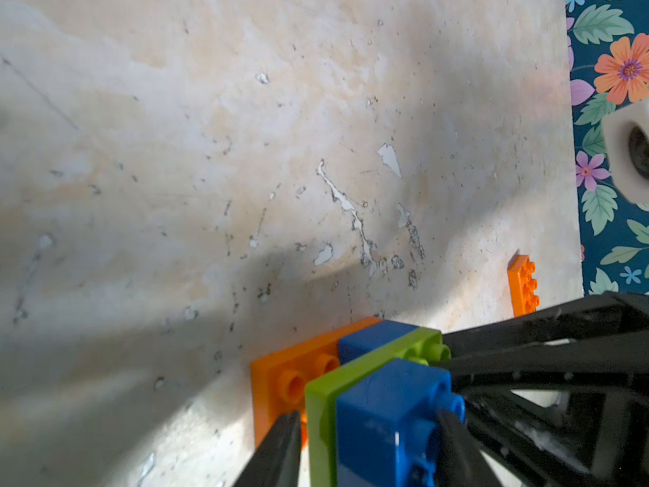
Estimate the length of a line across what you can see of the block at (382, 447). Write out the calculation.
True size ≈ 2.5 cm
Edge pixels: (336, 435), (436, 462)
Size in the image = √((436 − 336)² + (462 − 435)²) = 104 px
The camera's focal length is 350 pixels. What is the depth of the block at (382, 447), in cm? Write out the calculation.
Distance from the camera = focal length × true size ÷ size in the image = 350 × 2.5 ÷ 104 = 8.4 cm
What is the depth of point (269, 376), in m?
0.111
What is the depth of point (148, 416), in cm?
9.6
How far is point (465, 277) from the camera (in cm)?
23.9
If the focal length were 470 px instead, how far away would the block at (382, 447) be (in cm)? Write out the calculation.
Distance from the camera = focal length × true size ÷ size in the image = 470 × 2.5 ÷ 104 = 11.3 cm
